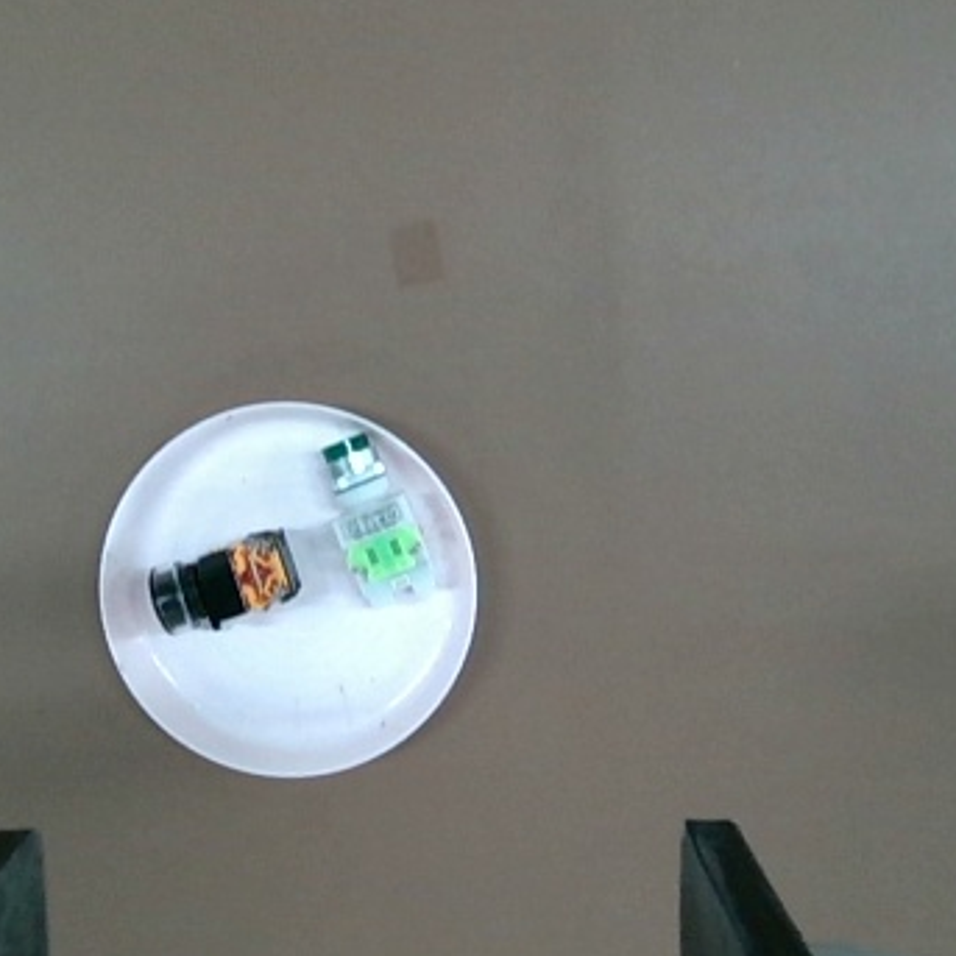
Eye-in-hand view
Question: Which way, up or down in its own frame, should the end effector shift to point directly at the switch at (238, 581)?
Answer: It's down.

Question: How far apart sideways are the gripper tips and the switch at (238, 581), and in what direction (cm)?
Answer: I'd say 8.5 cm left.

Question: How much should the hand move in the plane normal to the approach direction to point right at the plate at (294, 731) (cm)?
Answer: Move the gripper 6.3 cm left and 11.8 cm down.

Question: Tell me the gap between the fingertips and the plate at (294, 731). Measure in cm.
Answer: I'd put it at 39.5 cm.

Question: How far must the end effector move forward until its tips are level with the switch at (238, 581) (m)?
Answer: Still 0.348 m.

